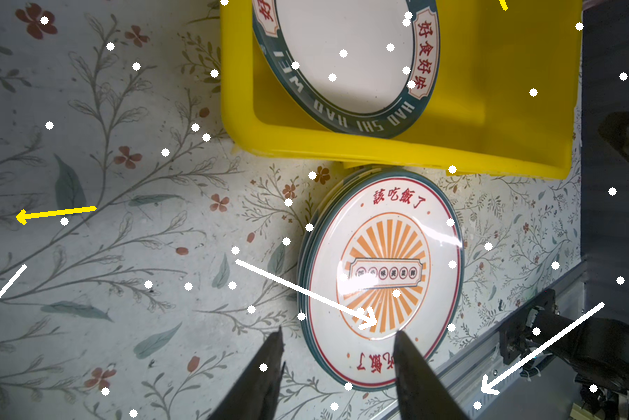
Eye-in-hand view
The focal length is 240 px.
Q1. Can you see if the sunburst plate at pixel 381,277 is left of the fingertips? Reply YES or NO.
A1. NO

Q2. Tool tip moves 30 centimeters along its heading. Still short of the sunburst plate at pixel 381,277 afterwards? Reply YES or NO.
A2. NO

